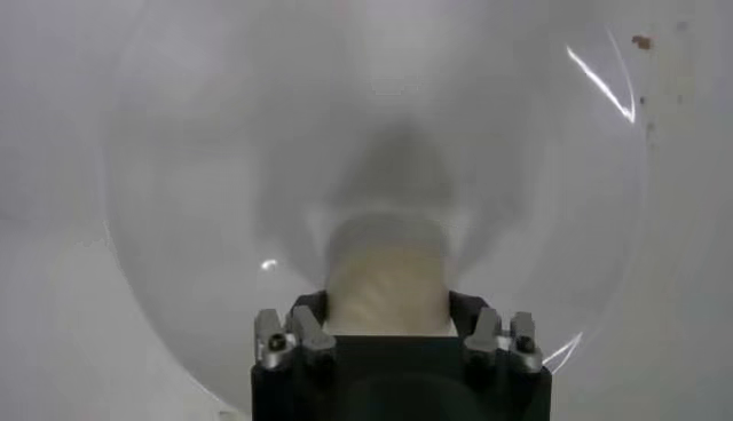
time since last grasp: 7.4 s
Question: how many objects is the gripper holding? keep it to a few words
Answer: just one

Question: What's the z-distance of the spot at (42,98) from the camera? Use a full sentence.
Answer: In this image, the depth of the spot at (42,98) is roughly 216 millimeters.

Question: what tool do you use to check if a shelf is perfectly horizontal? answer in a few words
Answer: a spirit level

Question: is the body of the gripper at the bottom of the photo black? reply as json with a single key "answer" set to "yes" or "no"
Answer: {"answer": "yes"}

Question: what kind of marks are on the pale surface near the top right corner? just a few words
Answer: small brownish spots

Question: How far does the spot at (68,163) lie from the point of view of this shot? Use a full sentence.
Answer: The spot at (68,163) has a depth from the camera of 220 millimeters.

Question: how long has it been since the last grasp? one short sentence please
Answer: it's been 7.4 s since the last grasp.

